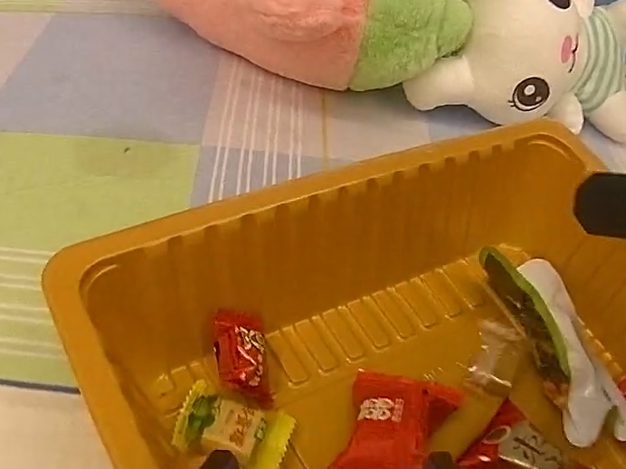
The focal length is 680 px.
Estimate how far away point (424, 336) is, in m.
0.324
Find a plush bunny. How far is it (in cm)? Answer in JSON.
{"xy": [539, 53], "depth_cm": 41.3}
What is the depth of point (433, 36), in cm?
40.1
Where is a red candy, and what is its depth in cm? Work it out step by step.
Position in the image: (238, 331)
Edge pixels: (236, 312), (245, 396)
Size in pixels = √((245 - 236)² + (396 - 312)²) = 84 px
Physical size ≈ 3.6 cm
Depth = focal length · physical size / size in pixels = 680 · 3.6 / 84 = 29.1 cm
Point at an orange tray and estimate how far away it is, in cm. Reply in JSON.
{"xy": [358, 270], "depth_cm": 31.9}
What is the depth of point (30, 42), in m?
0.453
